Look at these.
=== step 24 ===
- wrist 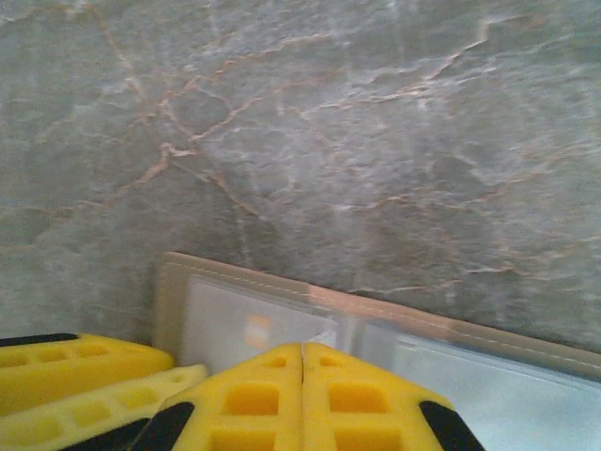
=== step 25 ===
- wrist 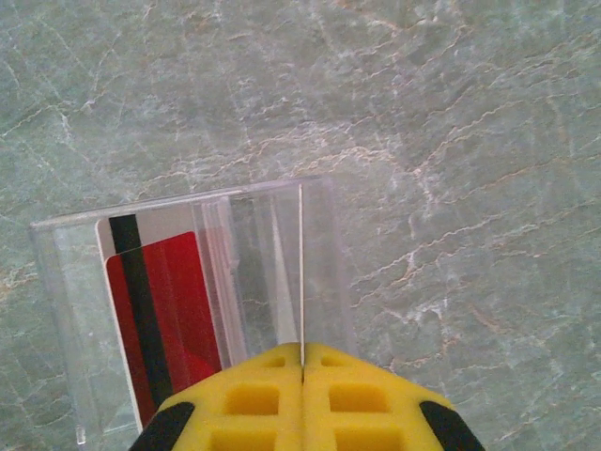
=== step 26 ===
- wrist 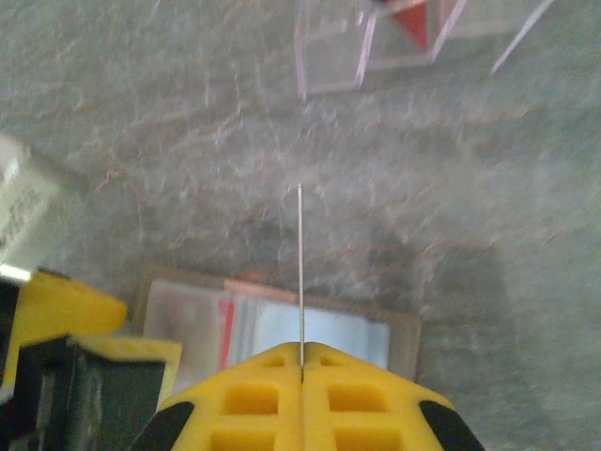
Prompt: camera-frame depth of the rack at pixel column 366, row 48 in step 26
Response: About 18.4 cm.

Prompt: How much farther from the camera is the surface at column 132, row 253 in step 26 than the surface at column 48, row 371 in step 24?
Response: 12.1 cm.

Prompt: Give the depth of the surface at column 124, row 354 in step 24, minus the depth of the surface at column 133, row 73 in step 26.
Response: -12.2 cm.

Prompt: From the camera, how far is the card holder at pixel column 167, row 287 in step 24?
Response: About 13.7 cm.

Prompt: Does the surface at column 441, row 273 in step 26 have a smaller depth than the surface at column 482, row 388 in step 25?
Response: Yes.

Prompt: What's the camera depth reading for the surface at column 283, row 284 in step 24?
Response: About 12.2 cm.

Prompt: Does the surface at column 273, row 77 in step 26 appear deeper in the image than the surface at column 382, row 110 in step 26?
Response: Yes.

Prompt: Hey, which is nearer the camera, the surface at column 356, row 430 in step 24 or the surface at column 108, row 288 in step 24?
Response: The surface at column 356, row 430 in step 24.

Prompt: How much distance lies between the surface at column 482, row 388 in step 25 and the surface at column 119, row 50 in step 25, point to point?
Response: About 25.4 cm.

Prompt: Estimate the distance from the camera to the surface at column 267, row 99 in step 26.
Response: About 20.4 cm.

